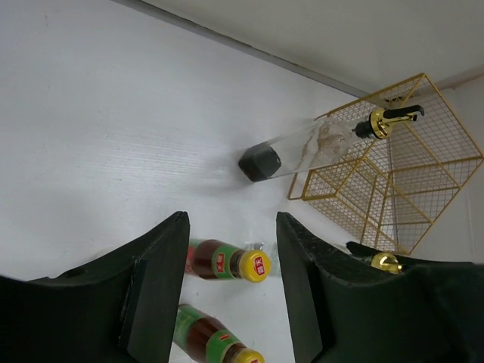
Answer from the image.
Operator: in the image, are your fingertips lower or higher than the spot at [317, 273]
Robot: Higher.
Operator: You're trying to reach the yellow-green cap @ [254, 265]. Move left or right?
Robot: right
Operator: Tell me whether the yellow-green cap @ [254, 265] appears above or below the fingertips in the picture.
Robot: Below.
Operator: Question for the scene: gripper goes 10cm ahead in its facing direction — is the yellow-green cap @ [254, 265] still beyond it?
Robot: No.
